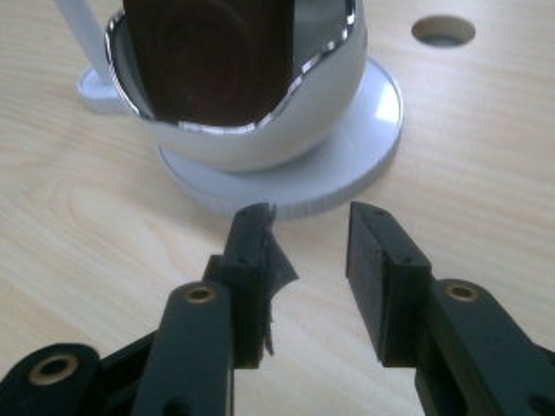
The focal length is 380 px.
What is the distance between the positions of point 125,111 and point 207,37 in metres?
0.143

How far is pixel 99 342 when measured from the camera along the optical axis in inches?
7.57

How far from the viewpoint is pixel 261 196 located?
0.710 ft

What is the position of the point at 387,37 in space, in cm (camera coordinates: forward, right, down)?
(31.6, 9.2, -14.4)

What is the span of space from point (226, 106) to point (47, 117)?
19.7 centimetres

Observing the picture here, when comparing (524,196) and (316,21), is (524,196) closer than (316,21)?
No

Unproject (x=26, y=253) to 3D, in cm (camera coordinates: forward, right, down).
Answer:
(23.0, -15.4, 2.8)

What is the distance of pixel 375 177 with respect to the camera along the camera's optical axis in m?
0.229

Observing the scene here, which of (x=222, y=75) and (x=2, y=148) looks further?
(x=2, y=148)

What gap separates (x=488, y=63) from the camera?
28.4 cm

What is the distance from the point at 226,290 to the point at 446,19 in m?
0.349

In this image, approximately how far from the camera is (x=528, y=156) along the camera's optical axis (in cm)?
22.8

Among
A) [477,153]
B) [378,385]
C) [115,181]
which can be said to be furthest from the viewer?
[115,181]

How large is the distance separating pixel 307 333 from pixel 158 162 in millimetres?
156

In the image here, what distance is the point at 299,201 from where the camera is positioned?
21.2cm

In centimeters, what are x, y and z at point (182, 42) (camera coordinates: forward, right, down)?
(18.7, -4.7, -8.2)

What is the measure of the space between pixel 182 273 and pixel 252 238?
0.443 ft

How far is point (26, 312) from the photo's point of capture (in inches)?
8.14

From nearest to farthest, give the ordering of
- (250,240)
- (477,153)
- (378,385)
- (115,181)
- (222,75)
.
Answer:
(250,240), (378,385), (222,75), (477,153), (115,181)

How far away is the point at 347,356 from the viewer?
17.5cm

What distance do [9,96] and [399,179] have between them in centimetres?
33.8

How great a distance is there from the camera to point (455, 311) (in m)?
0.066

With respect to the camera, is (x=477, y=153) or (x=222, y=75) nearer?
(x=222, y=75)
